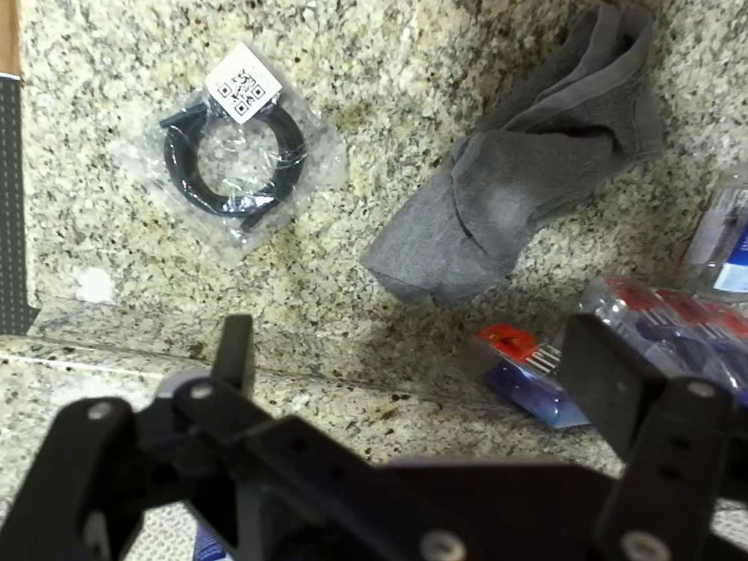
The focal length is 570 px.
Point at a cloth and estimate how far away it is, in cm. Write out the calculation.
Pixel: (488, 203)
Opposite edges: (404, 300), (648, 55)
Span in pixels = √((648 − 404)² + (300 − 55)²) = 346 px
Actual span ≈ 32.0 cm
Depth = focal length × actual span / span in pixels = 570 × 32.0 / 346 = 52.7 cm
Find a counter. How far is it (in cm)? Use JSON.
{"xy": [379, 47], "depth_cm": 51.7}
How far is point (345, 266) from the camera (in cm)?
63.4
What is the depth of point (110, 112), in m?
0.539
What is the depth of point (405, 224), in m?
0.580
